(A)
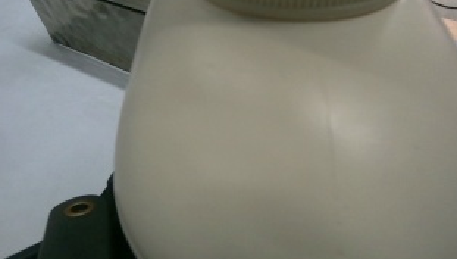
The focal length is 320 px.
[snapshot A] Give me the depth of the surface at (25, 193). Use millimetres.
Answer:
~235 mm.
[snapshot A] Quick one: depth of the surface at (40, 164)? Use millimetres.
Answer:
~251 mm.
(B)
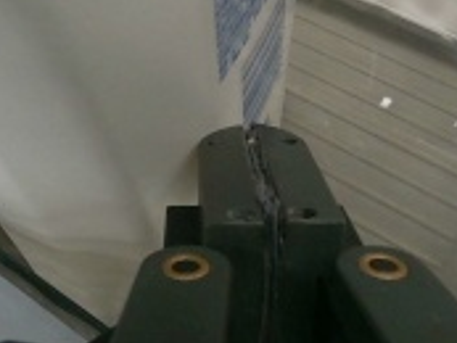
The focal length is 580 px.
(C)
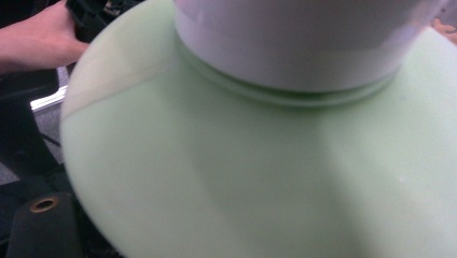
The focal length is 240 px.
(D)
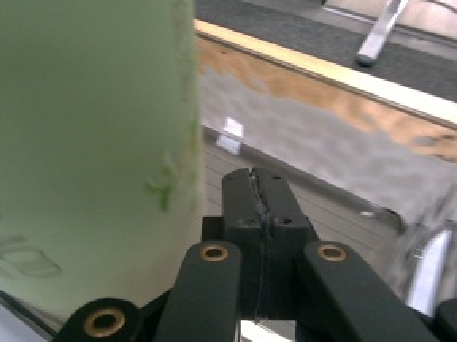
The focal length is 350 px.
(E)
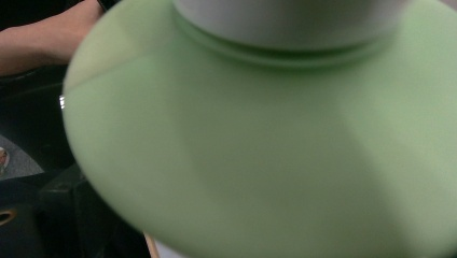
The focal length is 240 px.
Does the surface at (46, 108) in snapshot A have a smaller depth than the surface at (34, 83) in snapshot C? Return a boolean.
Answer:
True
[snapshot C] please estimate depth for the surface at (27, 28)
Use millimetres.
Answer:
~300 mm.
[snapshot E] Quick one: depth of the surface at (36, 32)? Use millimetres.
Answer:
~325 mm.
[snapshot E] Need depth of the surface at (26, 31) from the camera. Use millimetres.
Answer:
~329 mm.
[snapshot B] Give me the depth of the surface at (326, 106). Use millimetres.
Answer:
~192 mm.
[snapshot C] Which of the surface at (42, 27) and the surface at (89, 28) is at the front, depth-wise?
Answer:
The surface at (89, 28).
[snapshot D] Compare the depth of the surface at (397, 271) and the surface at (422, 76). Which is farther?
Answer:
The surface at (422, 76).
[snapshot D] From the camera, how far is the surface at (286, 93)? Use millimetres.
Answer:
~187 mm.
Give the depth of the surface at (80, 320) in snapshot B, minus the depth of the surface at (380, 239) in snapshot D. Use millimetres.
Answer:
-44 mm.
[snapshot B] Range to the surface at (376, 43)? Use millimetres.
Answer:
~203 mm.
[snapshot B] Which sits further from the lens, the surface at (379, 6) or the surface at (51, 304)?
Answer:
The surface at (379, 6).
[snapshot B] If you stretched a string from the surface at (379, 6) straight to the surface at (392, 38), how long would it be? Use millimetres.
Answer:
~14 mm.
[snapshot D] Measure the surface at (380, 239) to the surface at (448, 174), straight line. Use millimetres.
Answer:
~54 mm.
